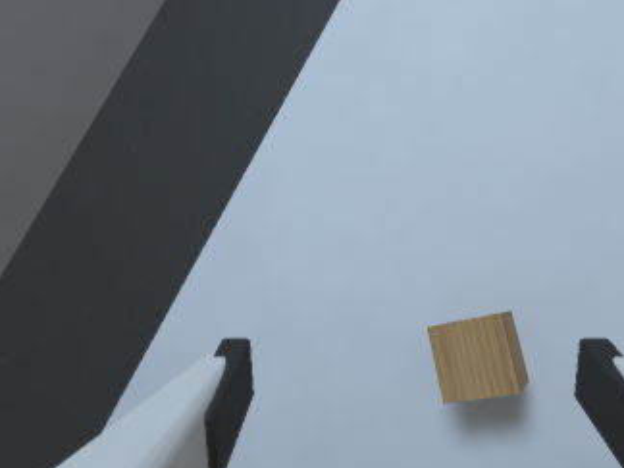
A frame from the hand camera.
(1) How far is the block at pixel 478,359 from where the picture was taken? Reply in plain English.
Solution: The camera sees the block at pixel 478,359 at a depth of 0.190 m.
(2) Need depth of the point at 207,166 from the camera. Reply in plain English.
Solution: The z-distance from the camera to the point at 207,166 is 0.301 m.
(3) what's the real distance the point at 207,166 to the block at pixel 478,359
Reply in plain English.
Solution: The 3D distance between the point at 207,166 and the block at pixel 478,359 comes to 0.184 m.
